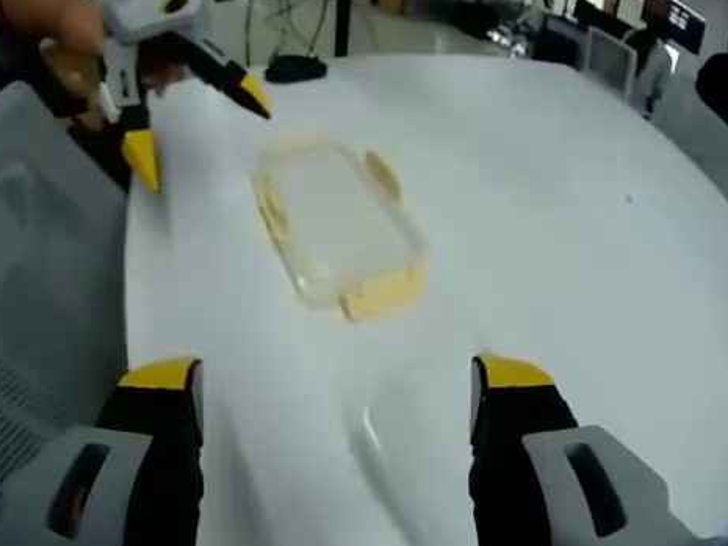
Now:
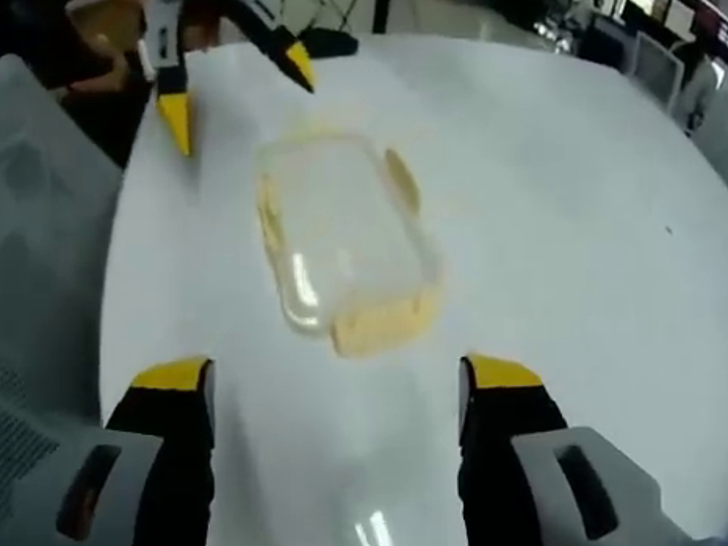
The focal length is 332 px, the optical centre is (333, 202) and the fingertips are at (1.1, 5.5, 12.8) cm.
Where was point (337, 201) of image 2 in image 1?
[327, 197]
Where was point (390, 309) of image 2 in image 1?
[387, 278]
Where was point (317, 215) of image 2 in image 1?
[312, 209]
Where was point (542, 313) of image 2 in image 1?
[521, 276]
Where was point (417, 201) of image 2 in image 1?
[397, 192]
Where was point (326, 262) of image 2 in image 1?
[325, 245]
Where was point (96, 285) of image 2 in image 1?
[115, 295]
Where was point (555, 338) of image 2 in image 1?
[536, 297]
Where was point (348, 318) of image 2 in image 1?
[355, 290]
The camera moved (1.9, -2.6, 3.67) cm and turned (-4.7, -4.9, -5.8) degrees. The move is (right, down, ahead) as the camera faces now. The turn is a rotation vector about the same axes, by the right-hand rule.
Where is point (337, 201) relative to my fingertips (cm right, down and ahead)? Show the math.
Match in image 1: (327, 197)
Lens distortion: small
Without the rotation = (327, 197) rotated by (4.7, 4.9, 5.8) degrees = (357, 171)
Shift in y = 171 - 201 = -30 px
Pixels from centre = 171 - 202 = -31 px
Depth = (focal length * move down - pixels from centre * move ahead) / shift = (332 * (-2.6) - (-31) * 3.67) / (-30) = (-863.2 - (-113.77)) / (-30) = -749.43 / (-30) = 25.0 cm
Right of the camera = (x - centre x) * depth / focal length = (337 - 333) * 25.0 / 332 = 0.3 cm
Down from the camera = (y - centre y) * depth / focal length = (201 - 202) * 25.0 / 332 = -0.1 cm
From the fingertips = (right, down, depth) - fingertips = (0.3, -0.1, 25.0) - (1.1, 5.5, 12.8) = (-0.8, -5.6, 12.2) cm
Between the fingers? no
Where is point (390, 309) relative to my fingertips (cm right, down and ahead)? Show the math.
Match in image 1: (387, 278)
Lens distortion: small
Without the rotation = (387, 278) rotated by (4.7, 4.9, 5.8) degrees = (409, 257)
Shift in y = 257 - 309 = -52 px
Pixels from centre = 257 - 202 = 55 px
Depth = (focal length * move down - pixels from centre * move ahead) / shift = (332 * (-2.6) - 55 * 3.67) / (-52) = (-863.2 - 201.85) / (-52) = -1065.05 / (-52) = 20.5 cm
Right of the camera ≈ 3.7 cm
Down from the camera ≈ 6.9 cm
From the fingertips = (right, down, depth) - fingertips = (3.7, 6.9, 20.5) - (1.1, 5.5, 12.8) = (2.6, 1.4, 7.7) cm
Between the fingers? no
